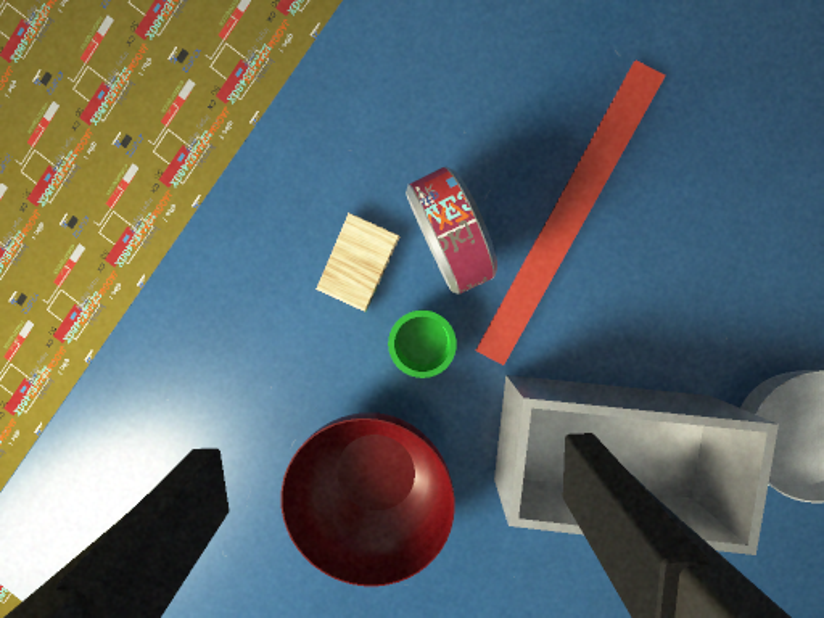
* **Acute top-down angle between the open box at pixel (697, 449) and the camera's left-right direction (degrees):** 5
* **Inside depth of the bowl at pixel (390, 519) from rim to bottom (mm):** 46
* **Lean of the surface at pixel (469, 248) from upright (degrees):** 66
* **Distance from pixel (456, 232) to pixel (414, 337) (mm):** 115
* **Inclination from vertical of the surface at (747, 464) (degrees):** 0
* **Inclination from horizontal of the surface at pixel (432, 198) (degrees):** 29
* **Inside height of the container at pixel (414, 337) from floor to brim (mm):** 20
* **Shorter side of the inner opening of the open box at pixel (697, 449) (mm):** 79
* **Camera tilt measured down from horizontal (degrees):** 85
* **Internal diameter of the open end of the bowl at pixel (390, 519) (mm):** 129
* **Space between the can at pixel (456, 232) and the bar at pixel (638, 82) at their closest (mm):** 31
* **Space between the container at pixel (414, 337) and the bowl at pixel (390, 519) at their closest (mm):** 34
